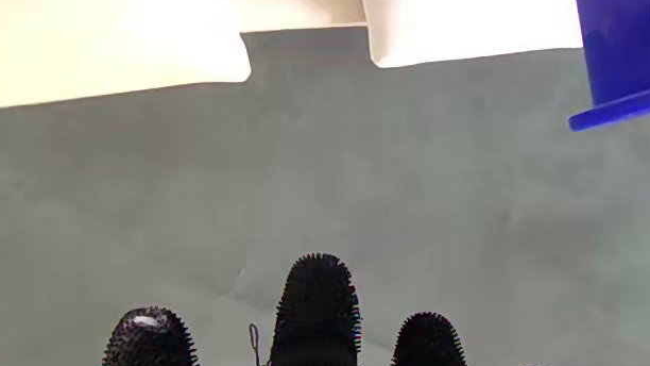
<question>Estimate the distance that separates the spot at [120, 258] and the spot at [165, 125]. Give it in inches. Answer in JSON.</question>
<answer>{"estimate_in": 4.3}</answer>
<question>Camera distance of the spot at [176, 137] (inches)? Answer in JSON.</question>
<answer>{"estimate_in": 19.7}</answer>
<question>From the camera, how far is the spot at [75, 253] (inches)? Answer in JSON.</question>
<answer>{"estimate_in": 18.4}</answer>
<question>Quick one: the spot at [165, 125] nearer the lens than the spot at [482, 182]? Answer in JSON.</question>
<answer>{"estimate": true}</answer>
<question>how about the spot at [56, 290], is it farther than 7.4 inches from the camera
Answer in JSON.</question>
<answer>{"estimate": true}</answer>
